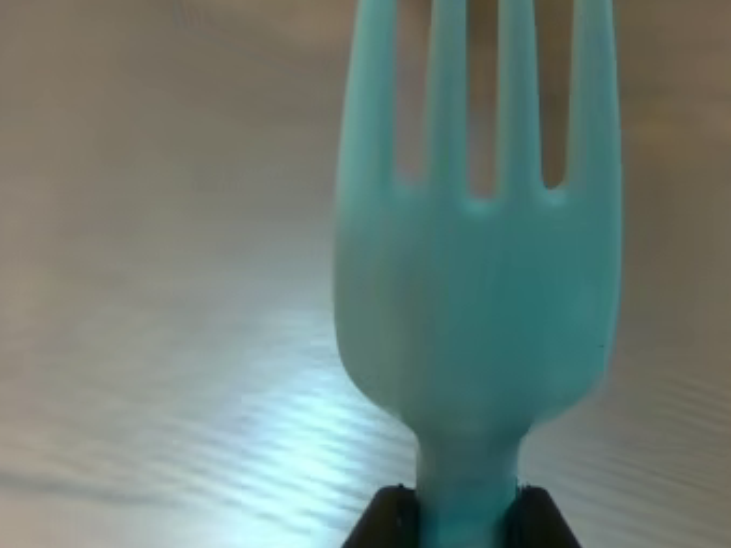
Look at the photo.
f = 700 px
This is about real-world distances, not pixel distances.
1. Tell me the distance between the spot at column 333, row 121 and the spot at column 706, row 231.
14.4 centimeters
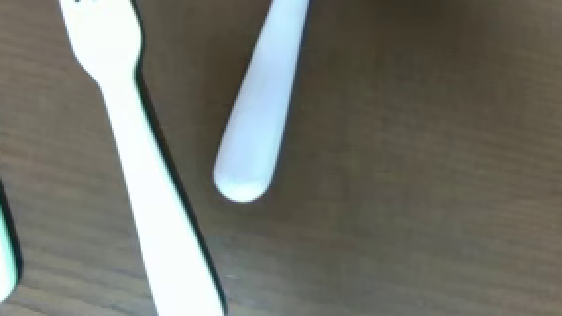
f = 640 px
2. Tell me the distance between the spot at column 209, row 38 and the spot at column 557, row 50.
14.5 centimeters
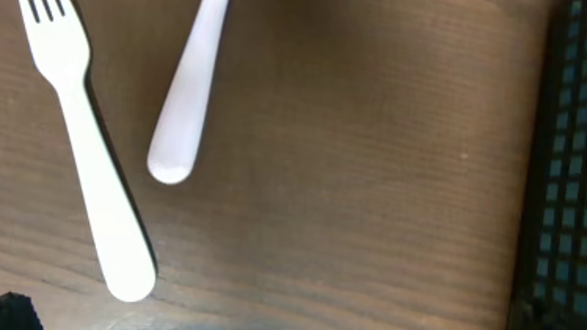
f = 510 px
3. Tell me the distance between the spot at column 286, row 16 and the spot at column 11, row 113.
14.3 centimeters
